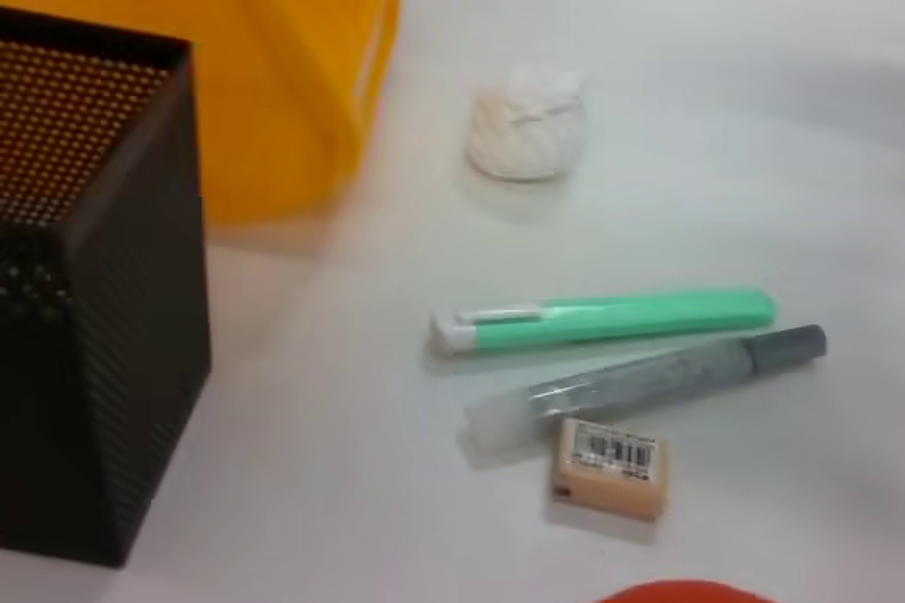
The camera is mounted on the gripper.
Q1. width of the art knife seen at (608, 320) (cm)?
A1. 1.4 centimetres

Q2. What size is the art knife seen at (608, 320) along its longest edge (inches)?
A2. 4.8 inches

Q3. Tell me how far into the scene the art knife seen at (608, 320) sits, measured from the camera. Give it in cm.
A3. 31.4 centimetres

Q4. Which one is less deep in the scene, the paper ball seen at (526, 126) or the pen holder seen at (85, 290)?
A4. the pen holder

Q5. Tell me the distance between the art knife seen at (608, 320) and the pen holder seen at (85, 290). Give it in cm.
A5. 17.2 centimetres

